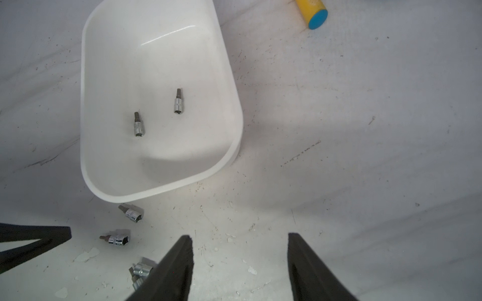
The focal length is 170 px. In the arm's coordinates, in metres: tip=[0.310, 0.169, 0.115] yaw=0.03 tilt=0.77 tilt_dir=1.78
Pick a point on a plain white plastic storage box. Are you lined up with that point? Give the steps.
Plain white plastic storage box: at (154, 49)
Going straight down, the gripper lands at: (254, 222)
Gap right in the picture ≈ -0.151 m
Gap up in the picture ≈ 0.234 m
Picture right, in the arm's axes = (cos(yaw), sin(yaw)) = (cos(0.03), sin(0.03)) = (1.000, 0.030)
Picture up, in the arm's axes = (-sin(yaw), cos(yaw)) = (-0.030, 1.000)
Move = gap right · picture right + gap up · picture up = -0.151 · (1.000, 0.030) + 0.234 · (-0.030, 1.000) = (-0.158, 0.229) m
New position = tip + move = (0.310, 0.169) + (-0.158, 0.229) = (0.152, 0.398) m
Distance to move = √((-0.158)² + 0.229²) = 0.278 m
Lined up (within 0.02 m)? 0.278 ≥ 0.02, so no
